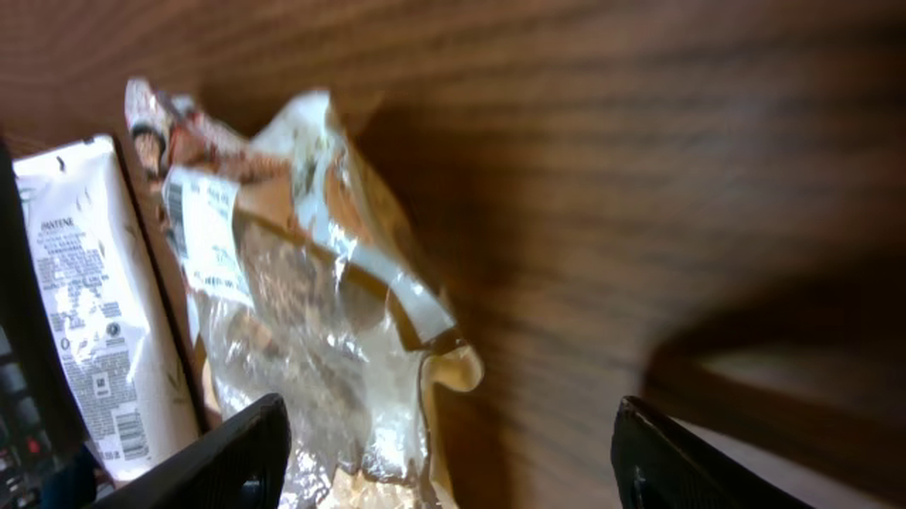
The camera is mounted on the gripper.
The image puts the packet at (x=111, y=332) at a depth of 26 cm.
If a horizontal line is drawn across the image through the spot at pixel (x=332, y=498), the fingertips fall above it.
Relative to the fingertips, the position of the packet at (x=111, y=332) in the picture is higher.
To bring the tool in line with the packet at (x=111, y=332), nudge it left.
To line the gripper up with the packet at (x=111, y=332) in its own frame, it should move 19 cm left and 8 cm down.
